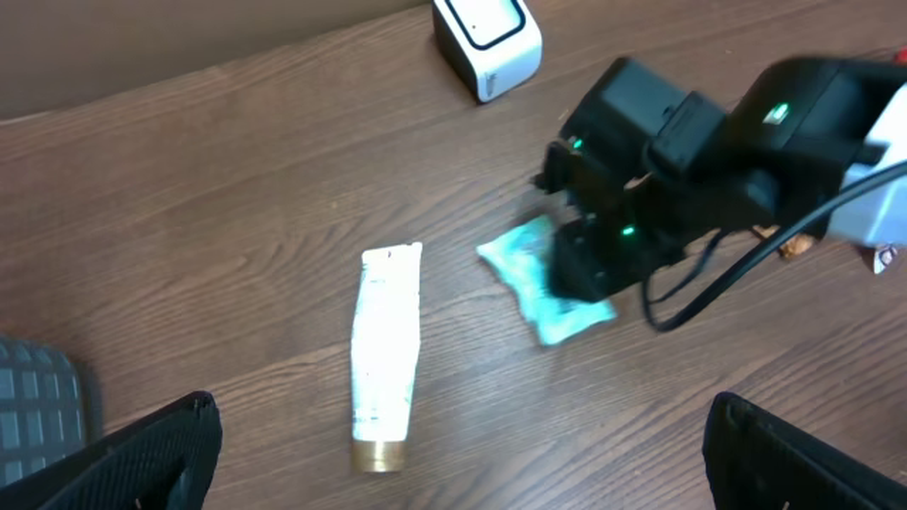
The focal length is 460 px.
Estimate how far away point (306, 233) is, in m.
0.508
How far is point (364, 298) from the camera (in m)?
0.462
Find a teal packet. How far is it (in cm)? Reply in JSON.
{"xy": [517, 252], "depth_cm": 49.7}
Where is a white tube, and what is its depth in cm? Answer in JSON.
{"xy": [386, 323], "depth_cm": 44.6}
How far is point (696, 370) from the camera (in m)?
0.464
